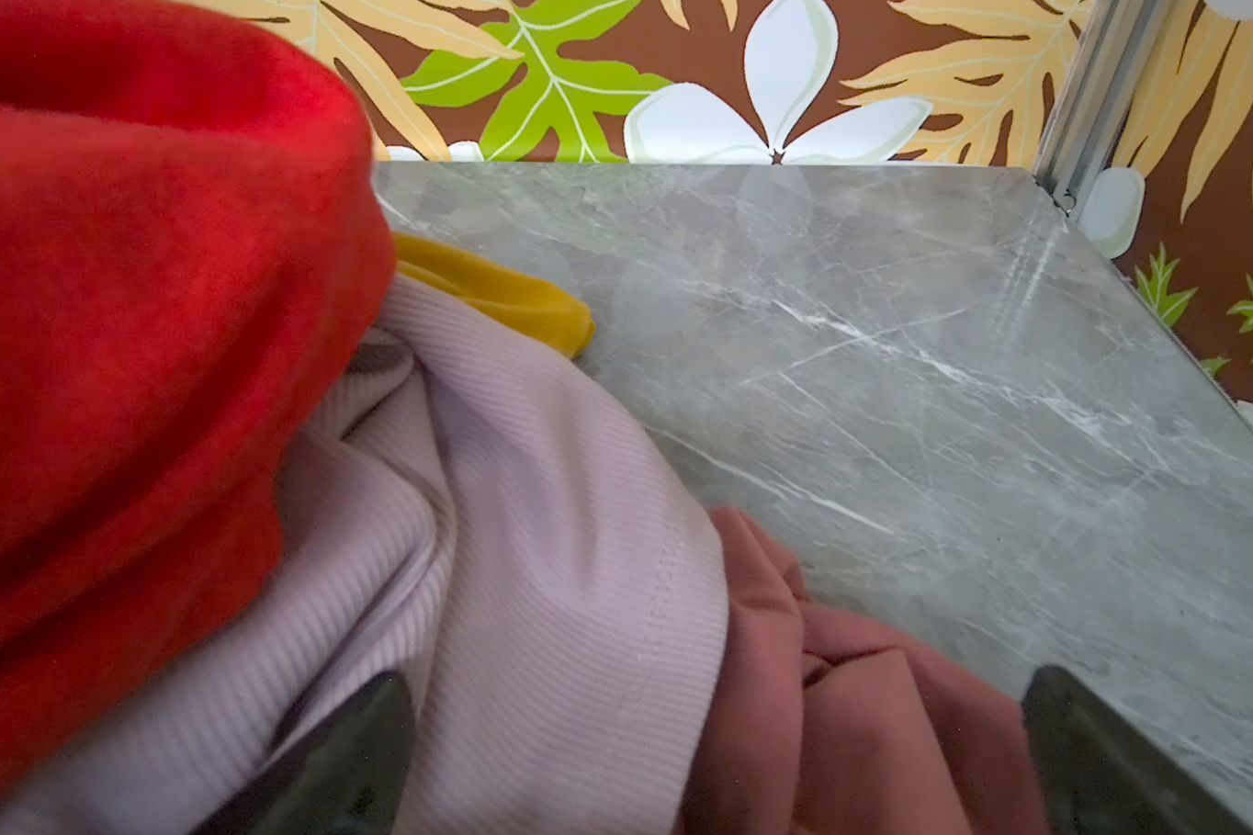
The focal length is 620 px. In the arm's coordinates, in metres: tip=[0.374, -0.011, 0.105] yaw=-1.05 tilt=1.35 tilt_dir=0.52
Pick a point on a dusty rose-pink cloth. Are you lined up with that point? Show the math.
Dusty rose-pink cloth: at (866, 745)
Going straight down, the gripper lands at: (703, 815)
Offset right in the image ~ 0.037 m
Offset up in the image ~ 0.014 m
Image right, in the arm's axes = (cos(yaw), sin(yaw)) = (cos(-1.05), sin(-1.05)) = (0.498, -0.867)
Image up, in the arm's axes = (-sin(yaw), cos(yaw)) = (0.867, 0.498)
Move = offset right * image right + offset up * image up = 0.037 * (0.498, -0.867) + 0.014 * (0.867, 0.498) = (0.031, -0.025) m
Goal = tip + move = (0.374, -0.011) + (0.031, -0.025) = (0.405, -0.036) m
Distance to move = sqrt(0.031**2 + (-0.025)**2) = 0.040 m
Lined up (within 0.02 m)? 0.040 >= 0.02, so no
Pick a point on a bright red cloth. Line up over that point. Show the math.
Bright red cloth: at (76, 299)
Going straight down, the gripper lands at: (703, 815)
Offset right in the image ~ -0.063 m
Offset up in the image ~ 0.009 m
Image right, in the arm's axes = (cos(yaw), sin(yaw)) = (cos(-1.05), sin(-1.05)) = (0.498, -0.867)
Image up, in the arm's axes = (-sin(yaw), cos(yaw)) = (0.867, 0.498)
Move = offset right * image right + offset up * image up = -0.063 * (0.498, -0.867) + 0.009 * (0.867, 0.498) = (-0.024, 0.059) m
Goal = tip + move = (0.374, -0.011) + (-0.024, 0.059) = (0.350, 0.048) m
Distance to move = sqrt((-0.024)**2 + 0.059**2) = 0.064 m
Already lined up (within 0.02 m)? 0.064 >= 0.02, so no
